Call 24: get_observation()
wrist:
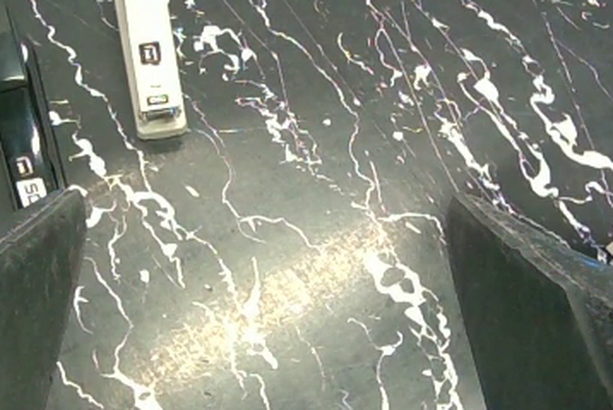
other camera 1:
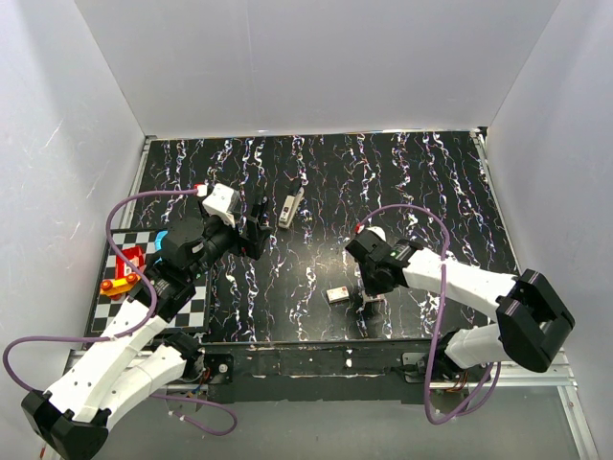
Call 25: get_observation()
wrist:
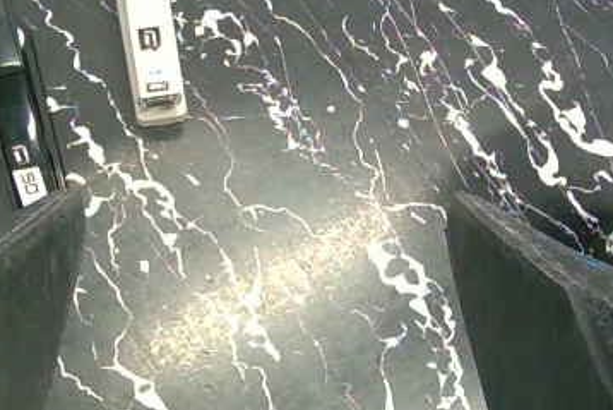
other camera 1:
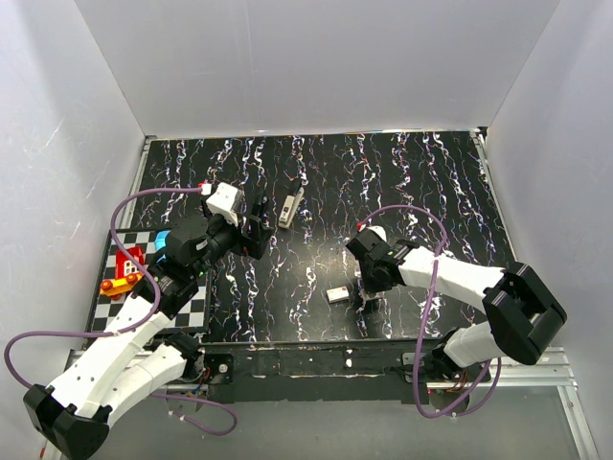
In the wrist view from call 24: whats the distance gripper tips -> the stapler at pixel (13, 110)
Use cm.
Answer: 27.9 centimetres
